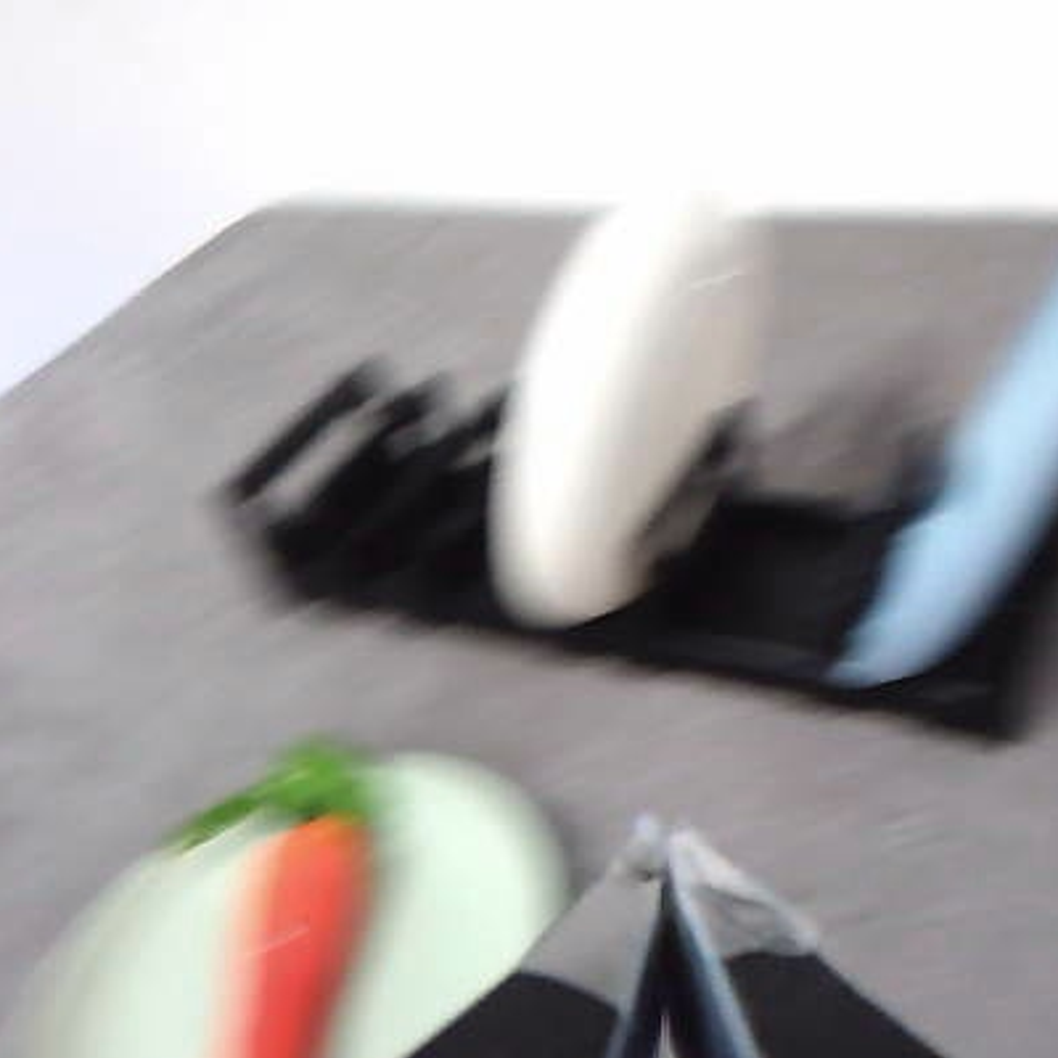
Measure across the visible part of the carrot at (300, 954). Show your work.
Real span ≈ 4.1 cm
Opposite edges: (240, 940), (348, 966)
Span in pixels = √((348 - 240)² + (966 - 940)²) = 111 px
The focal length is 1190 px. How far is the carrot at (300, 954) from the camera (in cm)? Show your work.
Depth = focal length × real span / span in pixels = 1190 × 4.1 / 111 = 44.0 cm
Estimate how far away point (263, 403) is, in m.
0.81
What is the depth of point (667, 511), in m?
0.53
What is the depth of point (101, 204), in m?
1.11
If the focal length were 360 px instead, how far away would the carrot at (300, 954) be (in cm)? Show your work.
Depth = focal length × real span / span in pixels = 360 × 4.1 / 111 = 13.3 cm
